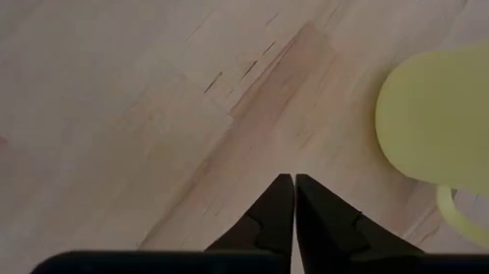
Prompt: Estimate the straight-line distance from the gripper tips to the yellow mug at column 479, row 107.
1: 0.098 m
2: 0.303 m
3: 0.172 m
Response: 1

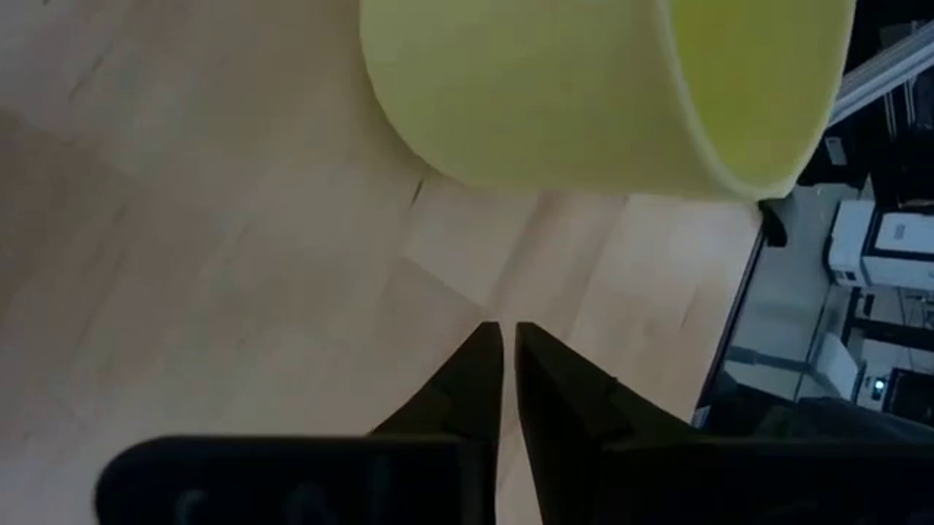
Prompt: Estimate the straight-line distance from the gripper tips to the yellow mug at column 610, row 95.
1: 0.028 m
2: 0.059 m
Response: 2

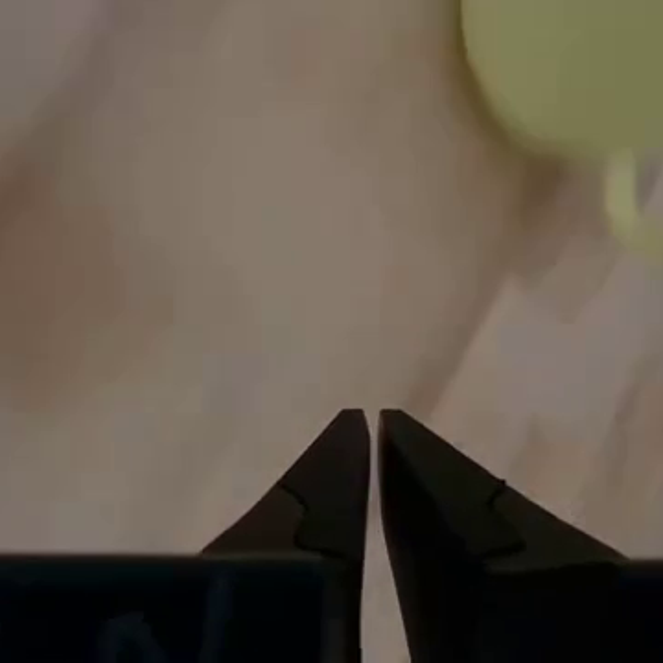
Prompt: Estimate the straight-line distance from the gripper tips to the yellow mug at column 625, row 80.
1: 0.147 m
2: 0.103 m
Response: 2

